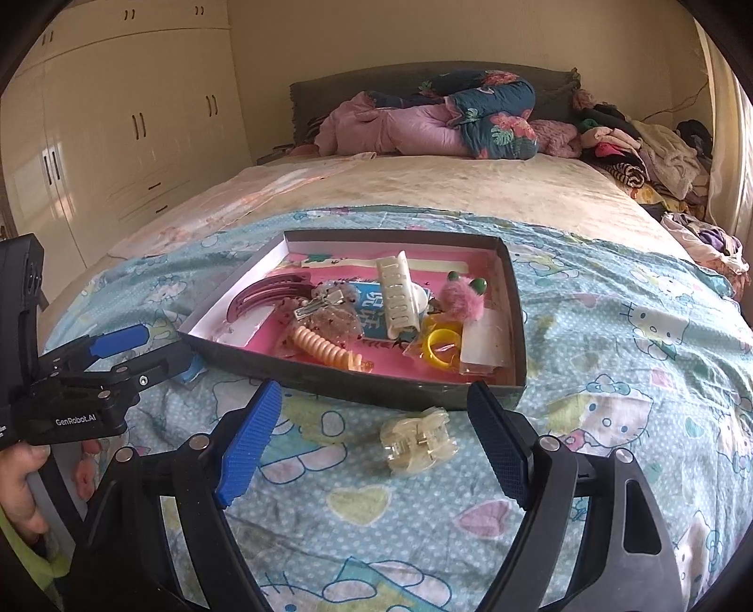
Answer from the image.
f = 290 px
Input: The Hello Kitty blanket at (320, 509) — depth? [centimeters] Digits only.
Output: 14.4
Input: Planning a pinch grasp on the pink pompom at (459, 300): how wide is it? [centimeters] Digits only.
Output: 3.8
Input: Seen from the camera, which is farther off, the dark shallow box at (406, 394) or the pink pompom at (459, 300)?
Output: pink pompom
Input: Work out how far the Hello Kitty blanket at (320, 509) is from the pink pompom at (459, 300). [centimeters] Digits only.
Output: 17.6
